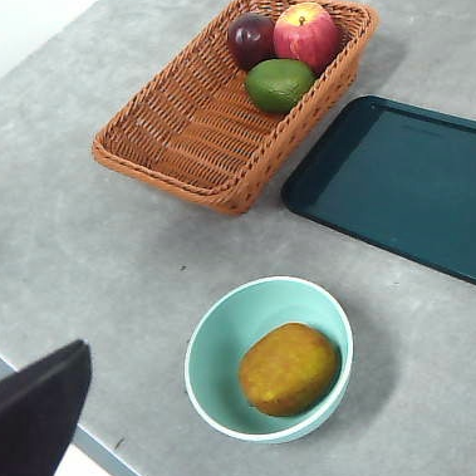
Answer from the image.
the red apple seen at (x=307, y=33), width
3 inches
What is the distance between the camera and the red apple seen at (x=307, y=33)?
23 inches
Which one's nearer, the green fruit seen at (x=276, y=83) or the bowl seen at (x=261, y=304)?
the bowl
